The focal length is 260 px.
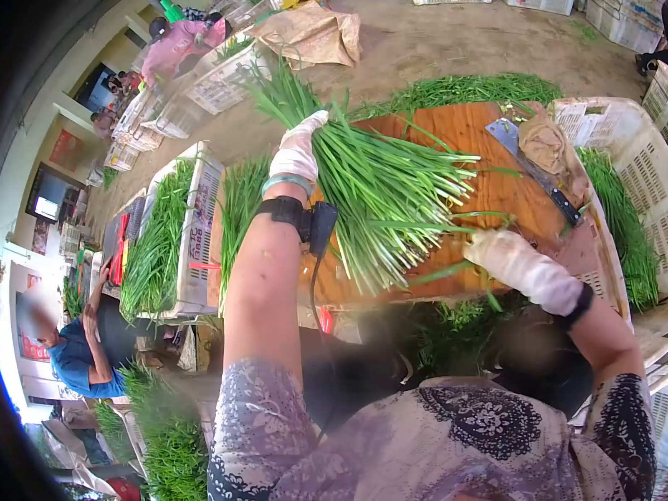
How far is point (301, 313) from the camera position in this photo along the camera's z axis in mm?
881

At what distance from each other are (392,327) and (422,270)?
0.355m

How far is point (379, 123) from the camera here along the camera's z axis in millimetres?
517

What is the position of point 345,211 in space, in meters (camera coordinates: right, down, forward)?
(0.017, -0.059, 0.384)

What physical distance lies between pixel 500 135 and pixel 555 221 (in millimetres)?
205

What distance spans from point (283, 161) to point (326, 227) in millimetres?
112

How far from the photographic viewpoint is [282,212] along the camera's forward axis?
30.5cm

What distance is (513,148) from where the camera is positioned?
1.247ft

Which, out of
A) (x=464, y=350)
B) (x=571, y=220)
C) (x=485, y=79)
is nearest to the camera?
(x=571, y=220)

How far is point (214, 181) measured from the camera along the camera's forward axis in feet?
3.026

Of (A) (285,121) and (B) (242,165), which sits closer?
(A) (285,121)

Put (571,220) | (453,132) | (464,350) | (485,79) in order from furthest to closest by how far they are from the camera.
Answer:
(485,79), (464,350), (453,132), (571,220)

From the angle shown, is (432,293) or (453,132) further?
(453,132)

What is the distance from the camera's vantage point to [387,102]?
3.168 ft

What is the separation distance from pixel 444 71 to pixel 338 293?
1.146m

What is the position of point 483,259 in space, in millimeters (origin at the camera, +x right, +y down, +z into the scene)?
(207, 13, 317)

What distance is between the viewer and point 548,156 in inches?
12.78

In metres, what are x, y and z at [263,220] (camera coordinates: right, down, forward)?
(-0.087, -0.036, 0.303)

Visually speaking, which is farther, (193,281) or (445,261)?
(193,281)

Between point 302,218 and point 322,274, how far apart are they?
0.176 m

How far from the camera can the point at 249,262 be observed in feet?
0.878

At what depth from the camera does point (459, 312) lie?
63.7 cm

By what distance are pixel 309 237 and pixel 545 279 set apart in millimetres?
310
